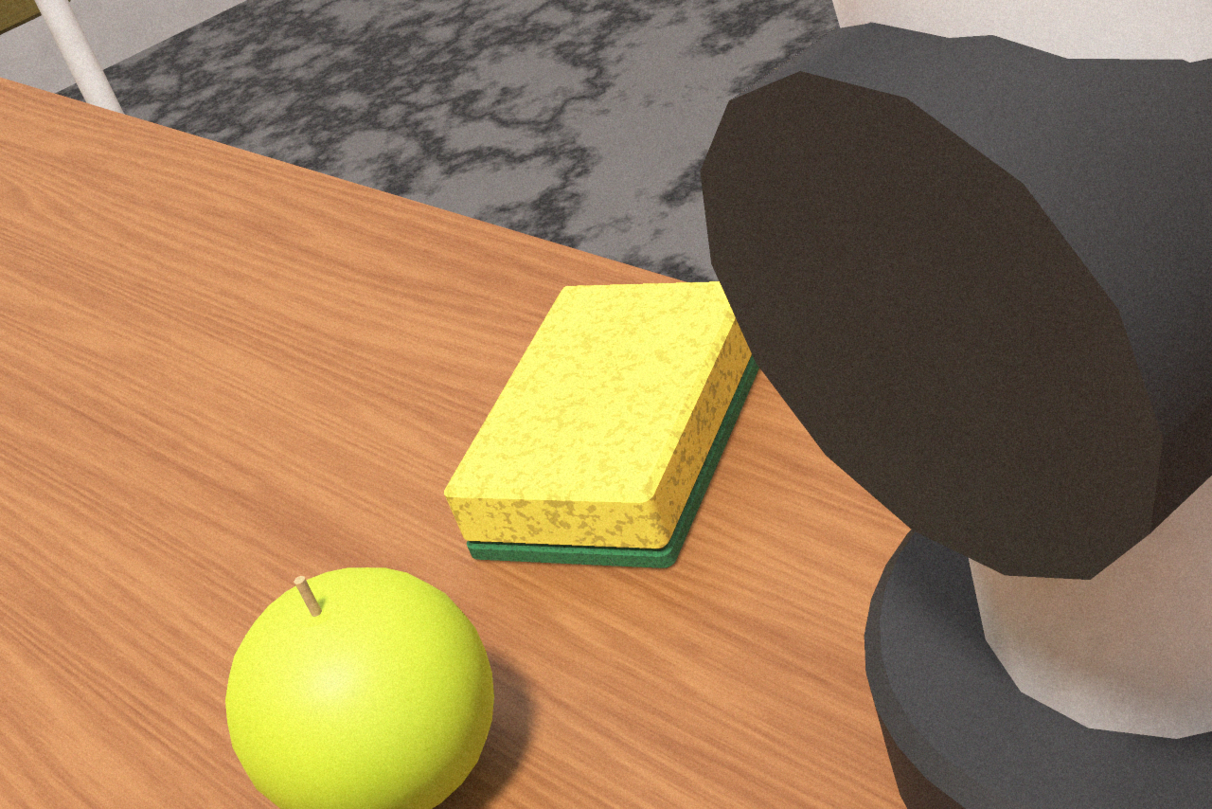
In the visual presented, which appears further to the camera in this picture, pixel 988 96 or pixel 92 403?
pixel 92 403

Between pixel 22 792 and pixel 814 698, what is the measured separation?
20.7 centimetres

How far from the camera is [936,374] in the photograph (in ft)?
0.899

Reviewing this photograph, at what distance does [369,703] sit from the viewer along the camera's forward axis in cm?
37.5

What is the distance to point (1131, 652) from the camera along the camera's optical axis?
1.032 feet

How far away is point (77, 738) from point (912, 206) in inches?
11.92

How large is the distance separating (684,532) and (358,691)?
11.3cm

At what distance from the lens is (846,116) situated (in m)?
0.254

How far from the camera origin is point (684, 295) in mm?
503

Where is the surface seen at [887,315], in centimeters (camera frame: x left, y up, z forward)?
(-4.4, 1.4, 27.5)

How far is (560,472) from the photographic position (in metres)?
0.454

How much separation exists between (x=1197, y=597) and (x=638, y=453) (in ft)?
0.577

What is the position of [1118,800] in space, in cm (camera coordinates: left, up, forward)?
(-9.2, -7.1, 31.8)

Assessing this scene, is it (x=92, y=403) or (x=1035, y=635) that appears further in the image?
(x=92, y=403)

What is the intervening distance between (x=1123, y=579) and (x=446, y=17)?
2906 millimetres

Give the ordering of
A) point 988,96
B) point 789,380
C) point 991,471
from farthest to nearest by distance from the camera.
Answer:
1. point 789,380
2. point 991,471
3. point 988,96

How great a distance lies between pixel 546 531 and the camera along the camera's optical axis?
0.458 meters

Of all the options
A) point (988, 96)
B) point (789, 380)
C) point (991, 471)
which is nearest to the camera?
point (988, 96)

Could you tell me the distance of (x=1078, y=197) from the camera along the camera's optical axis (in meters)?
0.235

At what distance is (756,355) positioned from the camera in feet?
1.033

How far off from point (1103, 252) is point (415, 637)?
0.650 feet

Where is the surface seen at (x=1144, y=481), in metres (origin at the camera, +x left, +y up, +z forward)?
(-0.076, -0.011, 0.250)
